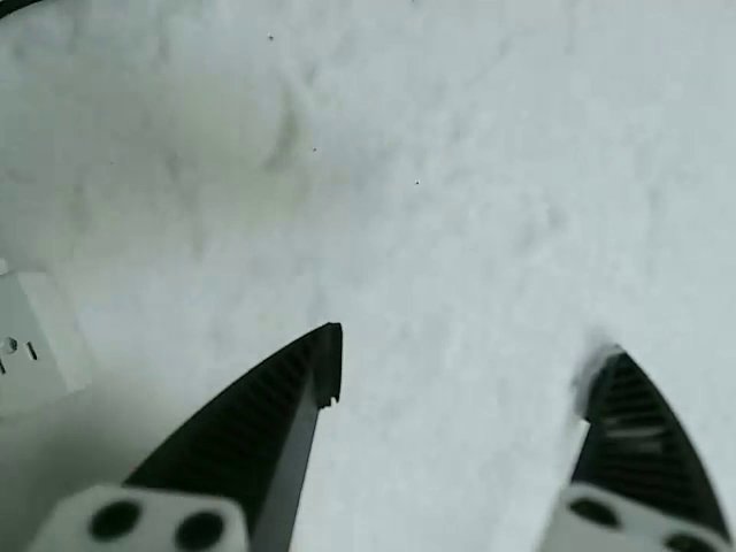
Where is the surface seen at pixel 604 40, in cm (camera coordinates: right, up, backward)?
(10.3, 9.8, -22.4)

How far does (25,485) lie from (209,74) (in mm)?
177

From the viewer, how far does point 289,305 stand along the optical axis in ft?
0.70

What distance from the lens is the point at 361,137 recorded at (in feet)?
0.70

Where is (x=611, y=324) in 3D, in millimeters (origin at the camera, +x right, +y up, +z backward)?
(108, -24, -227)

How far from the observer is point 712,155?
0.23m

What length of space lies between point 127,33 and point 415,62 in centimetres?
11.4

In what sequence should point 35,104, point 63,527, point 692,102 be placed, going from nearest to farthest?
point 63,527 < point 35,104 < point 692,102

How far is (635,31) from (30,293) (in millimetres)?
270

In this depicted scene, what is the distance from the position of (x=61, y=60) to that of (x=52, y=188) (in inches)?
1.94

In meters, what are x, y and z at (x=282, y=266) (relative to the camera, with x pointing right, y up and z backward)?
(-0.032, 0.001, -0.212)

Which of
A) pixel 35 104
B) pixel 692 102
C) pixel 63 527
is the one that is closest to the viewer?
pixel 63 527

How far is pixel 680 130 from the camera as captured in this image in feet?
0.75

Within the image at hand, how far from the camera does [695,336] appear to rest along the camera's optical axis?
231 millimetres

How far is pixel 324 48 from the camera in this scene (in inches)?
8.35

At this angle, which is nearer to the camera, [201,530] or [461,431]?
[201,530]

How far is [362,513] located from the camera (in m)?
0.22

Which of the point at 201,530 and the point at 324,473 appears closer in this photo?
the point at 201,530

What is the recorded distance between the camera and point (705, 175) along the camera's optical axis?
230 mm

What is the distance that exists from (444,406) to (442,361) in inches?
0.74

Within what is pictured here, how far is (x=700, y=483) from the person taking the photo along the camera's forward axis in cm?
8.1

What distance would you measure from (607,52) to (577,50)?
13 millimetres
